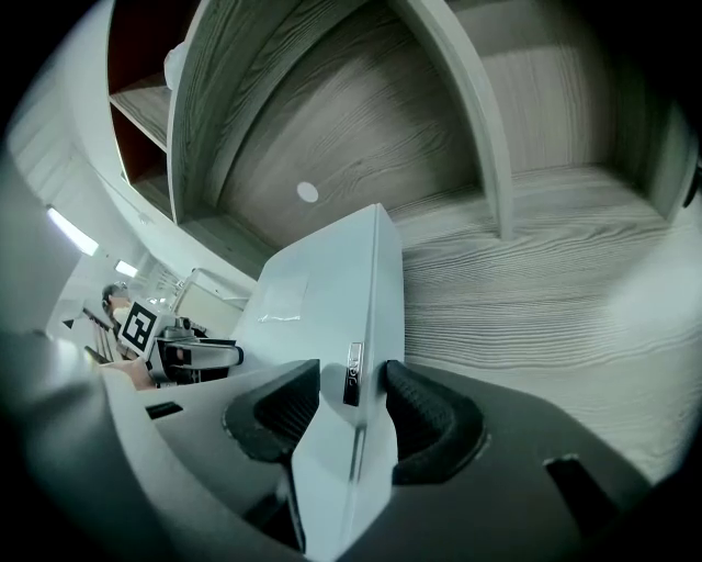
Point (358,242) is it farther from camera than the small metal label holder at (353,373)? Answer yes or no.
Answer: yes
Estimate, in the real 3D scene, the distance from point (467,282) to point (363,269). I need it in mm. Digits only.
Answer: 111
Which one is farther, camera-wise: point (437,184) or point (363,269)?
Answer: point (437,184)
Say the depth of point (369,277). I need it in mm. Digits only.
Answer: 116
